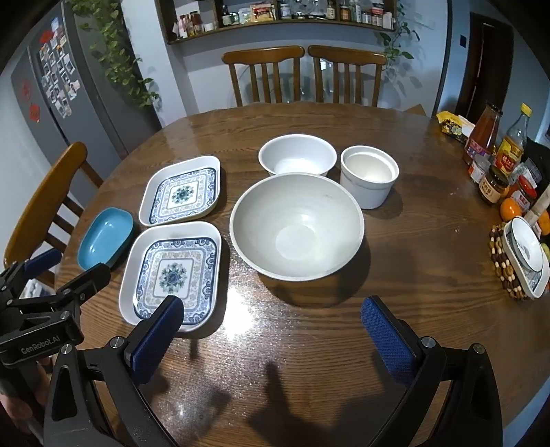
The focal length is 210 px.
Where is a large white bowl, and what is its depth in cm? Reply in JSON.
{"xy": [296, 227], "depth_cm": 26.9}
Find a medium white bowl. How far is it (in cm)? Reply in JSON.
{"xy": [296, 152], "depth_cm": 33.8}
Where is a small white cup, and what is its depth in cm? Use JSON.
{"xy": [369, 173], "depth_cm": 27.7}
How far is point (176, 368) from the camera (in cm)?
18.7
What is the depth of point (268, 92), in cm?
100.3
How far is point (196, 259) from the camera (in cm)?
26.2
